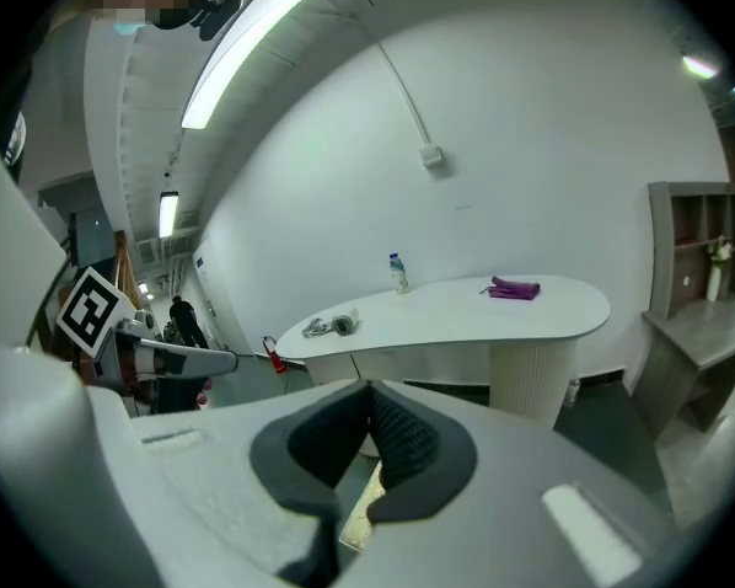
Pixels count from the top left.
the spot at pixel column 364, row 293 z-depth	1.14 m
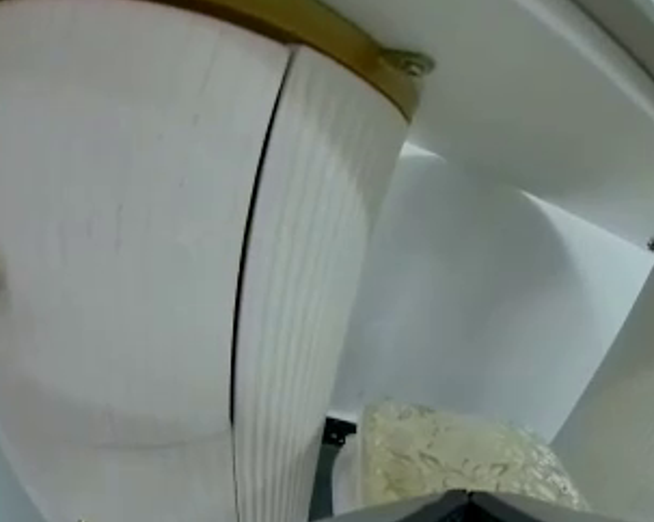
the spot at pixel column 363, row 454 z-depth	0.28 m
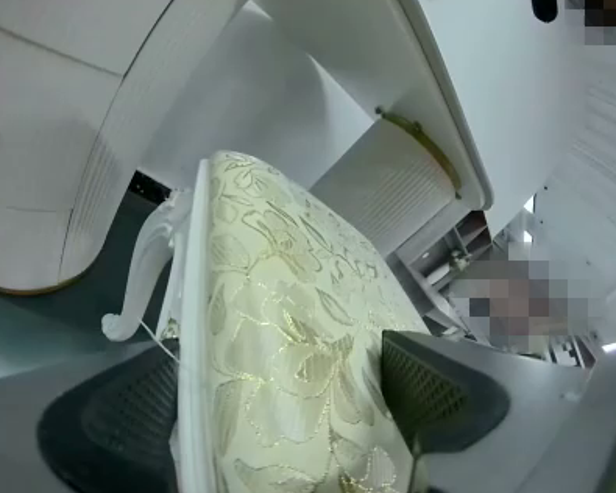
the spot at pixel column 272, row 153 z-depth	0.53 m
